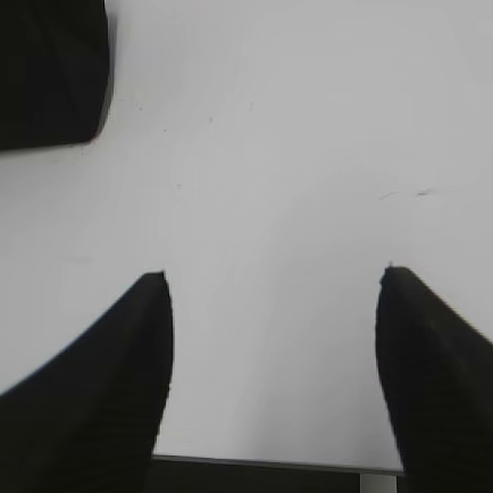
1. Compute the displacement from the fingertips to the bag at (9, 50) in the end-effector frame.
Left: 0.172 meters, up: 0.009 meters, forward: 0.285 meters.
